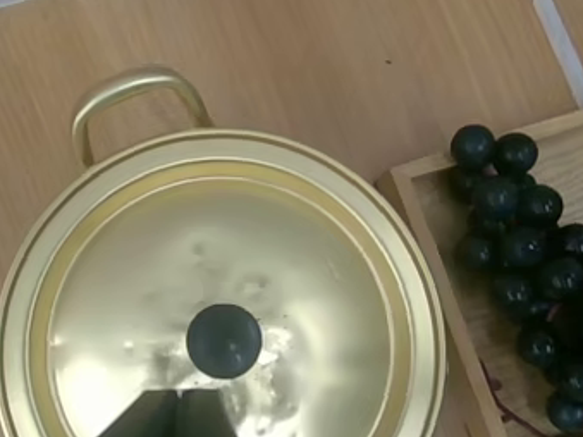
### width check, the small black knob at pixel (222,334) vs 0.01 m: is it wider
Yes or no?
yes

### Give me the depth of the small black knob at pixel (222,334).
0.230 m

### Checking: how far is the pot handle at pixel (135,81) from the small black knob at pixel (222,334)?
0.100 m

